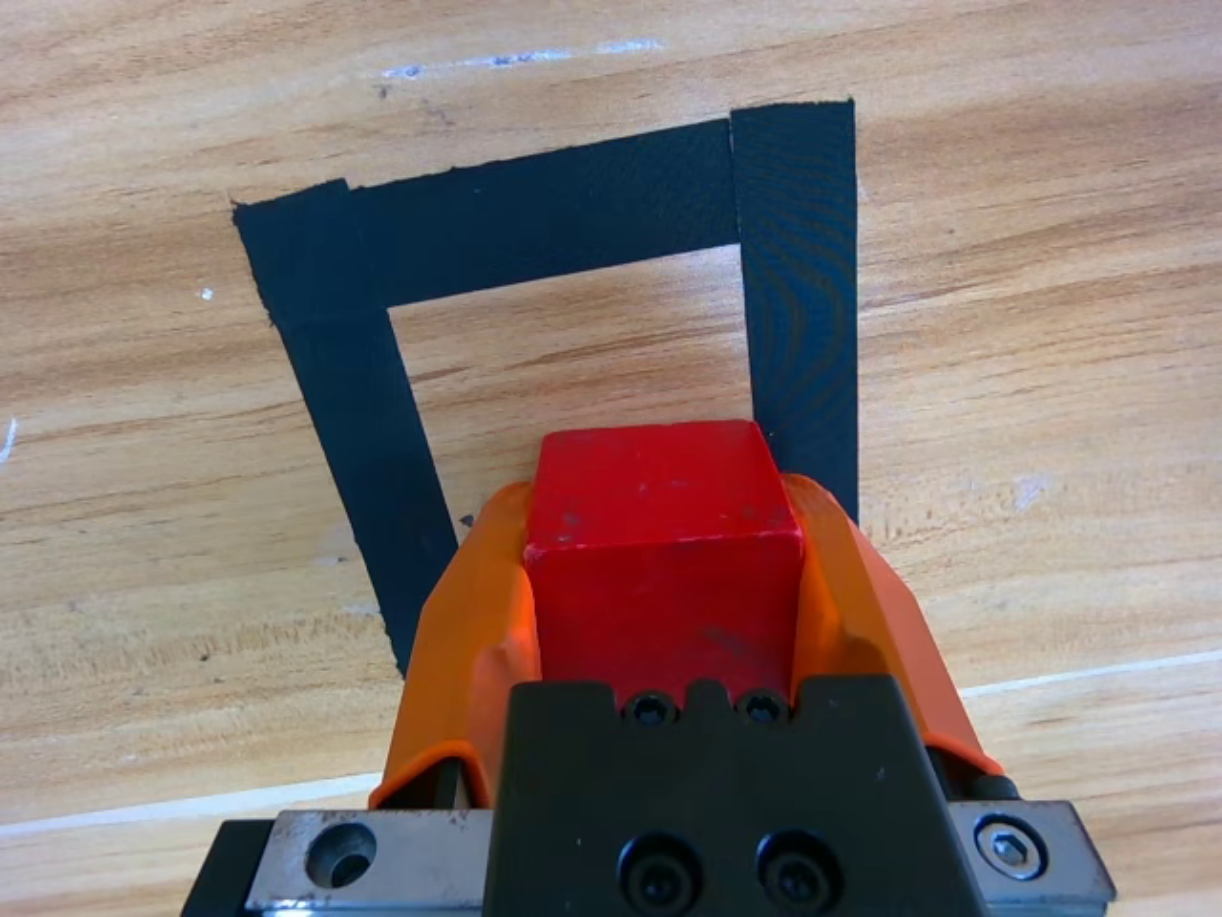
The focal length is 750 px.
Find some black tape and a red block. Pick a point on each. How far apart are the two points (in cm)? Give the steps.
Black tape: pixel (337, 253), depth ≈ 12.7 cm
Red block: pixel (663, 539), depth ≈ 10.9 cm
Gap in the image plane ≈ 7.1 cm
Depth gap = 12.7 - 10.9 = 1.8 cm
Straight-line distance = √(gap in the image plane² + depth gap²) = √(7.1² + 1.8²) = 7.3 cm
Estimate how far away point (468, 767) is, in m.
0.085
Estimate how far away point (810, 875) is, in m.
0.064
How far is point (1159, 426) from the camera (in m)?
0.146
